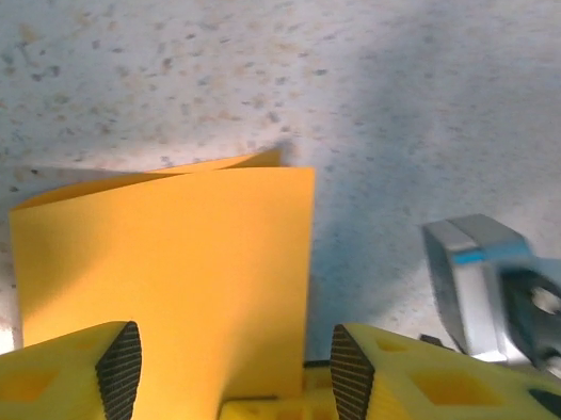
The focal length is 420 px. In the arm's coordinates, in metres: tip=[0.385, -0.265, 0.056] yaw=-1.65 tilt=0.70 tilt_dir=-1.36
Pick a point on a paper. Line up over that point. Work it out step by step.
Paper: pixel (197, 255)
Where the gripper would land: (142, 270)
Error right in the image ≈ 0.019 m
Error up in the image ≈ 0.000 m
Image right, in the arm's axes = (cos(yaw), sin(yaw)) = (cos(-1.65), sin(-1.65)) = (-0.079, -0.997)
Image up, in the arm's axes = (-sin(yaw), cos(yaw)) = (0.997, -0.079)
Move = error right × image right + error up × image up = 0.019 × (-0.079, -0.997) + 0.000 × (0.997, -0.079) = (-0.002, -0.019) m
New position = tip + move = (0.385, -0.265) + (-0.002, -0.019) = (0.383, -0.284) m
Length of the move = √((-0.002)² + (-0.019)²) = 0.019 m
Lined up already (within 0.02 m)? 0.019 < 0.02, so yes
